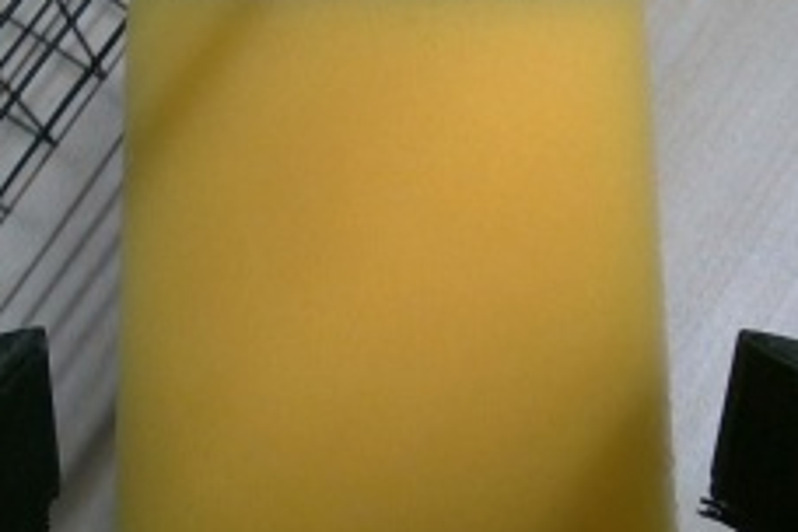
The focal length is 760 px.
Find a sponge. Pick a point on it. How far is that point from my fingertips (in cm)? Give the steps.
Where the fingertips would meet: pixel (383, 362), depth ≈ 11.4 cm
Sponge: pixel (400, 365), depth ≈ 9.3 cm
Forward = object depth - fingertip depth = 9.3 - 11.4 = -2.1 cm
Right of the fingertips ≈ 0.0 cm
Down from the fingertips ≈ -0.1 cm
Straight-line distance = √(forward² + right² + down²) = √((-2.1)² + 0.0² + (-0.1)²) = 2.1 cm
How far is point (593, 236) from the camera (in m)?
0.095
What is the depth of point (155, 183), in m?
0.096
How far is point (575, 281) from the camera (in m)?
0.094
